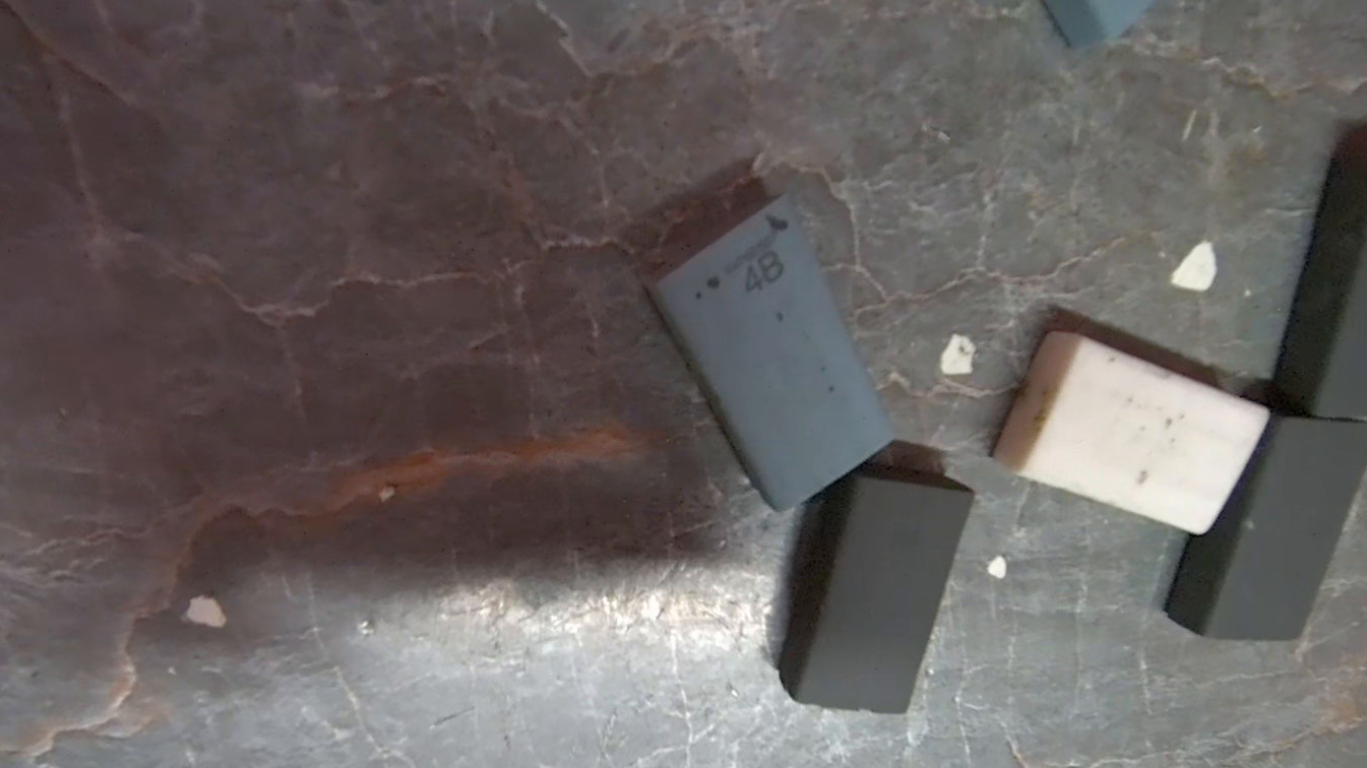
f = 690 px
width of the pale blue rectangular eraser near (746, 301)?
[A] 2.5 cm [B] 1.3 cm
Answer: A
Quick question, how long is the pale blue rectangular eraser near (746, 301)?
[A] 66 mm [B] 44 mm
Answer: B
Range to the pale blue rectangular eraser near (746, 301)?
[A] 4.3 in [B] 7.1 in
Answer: A
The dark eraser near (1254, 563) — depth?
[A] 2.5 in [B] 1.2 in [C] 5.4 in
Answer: C
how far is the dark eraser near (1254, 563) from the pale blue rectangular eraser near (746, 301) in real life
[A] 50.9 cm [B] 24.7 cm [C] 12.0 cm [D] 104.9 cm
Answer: C
